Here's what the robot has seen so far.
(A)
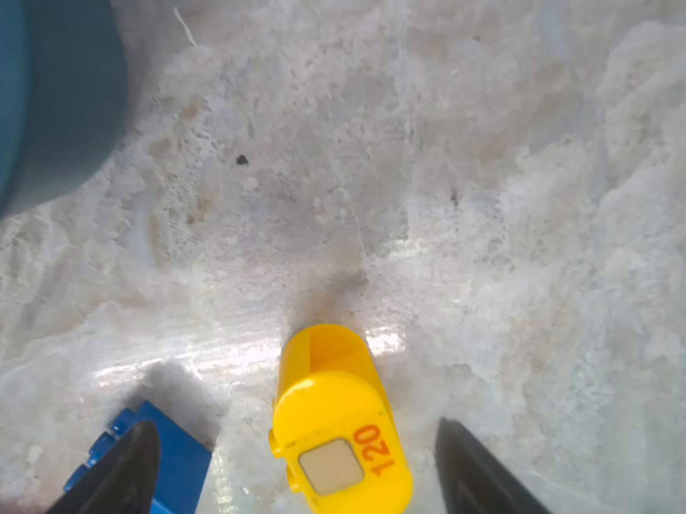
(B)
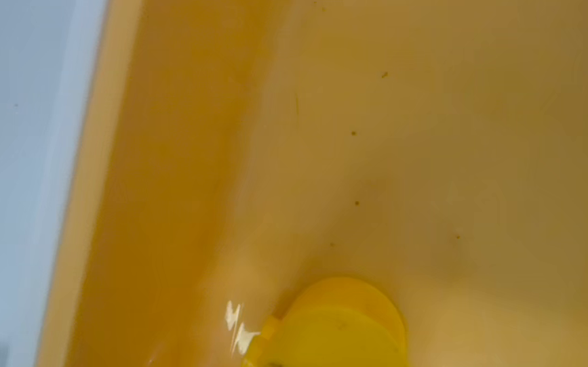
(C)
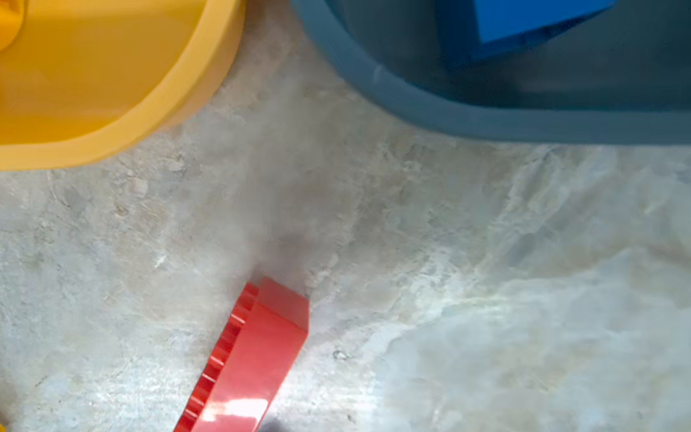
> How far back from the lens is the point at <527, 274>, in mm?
168 mm.
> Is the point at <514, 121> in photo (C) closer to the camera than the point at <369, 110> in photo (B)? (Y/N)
Y.
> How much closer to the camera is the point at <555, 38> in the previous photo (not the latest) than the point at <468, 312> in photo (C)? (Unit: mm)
38 mm.
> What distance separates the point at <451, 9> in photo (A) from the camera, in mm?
118 mm.
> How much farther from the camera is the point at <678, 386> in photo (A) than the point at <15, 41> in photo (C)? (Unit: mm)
26 mm.
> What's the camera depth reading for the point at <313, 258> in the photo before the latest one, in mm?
143 mm.
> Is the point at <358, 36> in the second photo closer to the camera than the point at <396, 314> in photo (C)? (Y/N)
Y.
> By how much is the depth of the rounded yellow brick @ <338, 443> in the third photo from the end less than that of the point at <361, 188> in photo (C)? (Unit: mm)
32 mm.
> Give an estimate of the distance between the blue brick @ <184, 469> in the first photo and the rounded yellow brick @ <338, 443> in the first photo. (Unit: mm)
67 mm.
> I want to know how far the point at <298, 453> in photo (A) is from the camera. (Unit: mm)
128 mm.
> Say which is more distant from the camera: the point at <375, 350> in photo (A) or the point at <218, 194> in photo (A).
The point at <375, 350> in photo (A).
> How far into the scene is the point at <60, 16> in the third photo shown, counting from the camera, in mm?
141 mm.
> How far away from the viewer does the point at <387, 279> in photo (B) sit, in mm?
140 mm.
